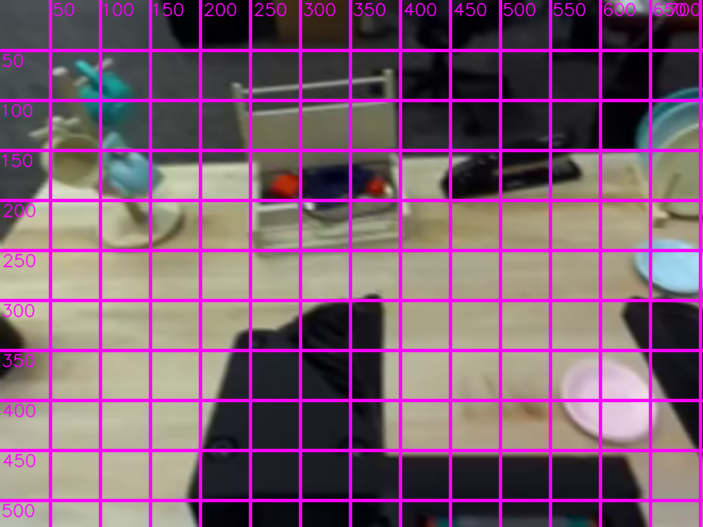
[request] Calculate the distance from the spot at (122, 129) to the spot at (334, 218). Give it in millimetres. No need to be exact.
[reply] 2271 millimetres.
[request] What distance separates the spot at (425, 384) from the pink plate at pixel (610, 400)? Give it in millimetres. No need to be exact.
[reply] 165 millimetres.
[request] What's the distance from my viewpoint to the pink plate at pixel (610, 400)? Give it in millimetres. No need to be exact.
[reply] 461 millimetres.
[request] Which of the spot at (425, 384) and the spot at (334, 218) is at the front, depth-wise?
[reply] The spot at (425, 384).
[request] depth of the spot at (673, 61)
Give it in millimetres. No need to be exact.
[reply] 2599 millimetres.
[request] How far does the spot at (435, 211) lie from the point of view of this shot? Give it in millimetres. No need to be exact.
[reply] 663 millimetres.
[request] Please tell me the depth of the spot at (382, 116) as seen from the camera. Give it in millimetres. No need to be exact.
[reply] 634 millimetres.
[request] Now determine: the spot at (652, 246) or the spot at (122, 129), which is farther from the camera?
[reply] The spot at (122, 129).
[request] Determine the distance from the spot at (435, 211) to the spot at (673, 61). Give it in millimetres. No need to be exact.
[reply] 2635 millimetres.
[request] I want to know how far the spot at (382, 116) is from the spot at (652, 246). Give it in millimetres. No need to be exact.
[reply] 341 millimetres.
